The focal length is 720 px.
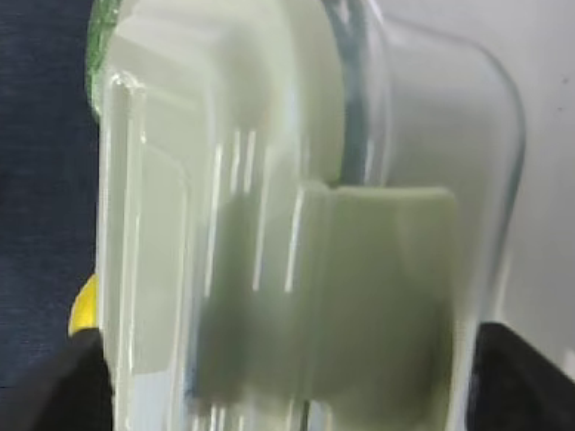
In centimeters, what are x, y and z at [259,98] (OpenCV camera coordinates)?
(-0.4, -1.7, 10.7)

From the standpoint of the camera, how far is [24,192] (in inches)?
14.50

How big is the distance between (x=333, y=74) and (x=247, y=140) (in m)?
0.017

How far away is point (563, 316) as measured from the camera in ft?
0.430

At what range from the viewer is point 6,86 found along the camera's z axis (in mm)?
368

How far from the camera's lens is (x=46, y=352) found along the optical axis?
1.274 ft

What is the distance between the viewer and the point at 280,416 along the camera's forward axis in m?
0.109

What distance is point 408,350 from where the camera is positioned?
0.362 ft

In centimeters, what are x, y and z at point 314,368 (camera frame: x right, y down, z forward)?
(0.4, 2.2, 10.6)

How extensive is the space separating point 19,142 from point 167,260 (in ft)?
0.841

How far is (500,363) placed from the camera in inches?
4.03

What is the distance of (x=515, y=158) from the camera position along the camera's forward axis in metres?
0.137

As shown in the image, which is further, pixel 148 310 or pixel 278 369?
pixel 148 310

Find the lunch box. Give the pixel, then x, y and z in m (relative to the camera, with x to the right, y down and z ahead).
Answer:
(260, 310), at (-0.004, 0.014, 0.109)

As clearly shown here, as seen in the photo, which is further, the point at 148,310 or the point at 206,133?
the point at 148,310

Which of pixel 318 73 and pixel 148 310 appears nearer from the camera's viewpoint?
pixel 318 73
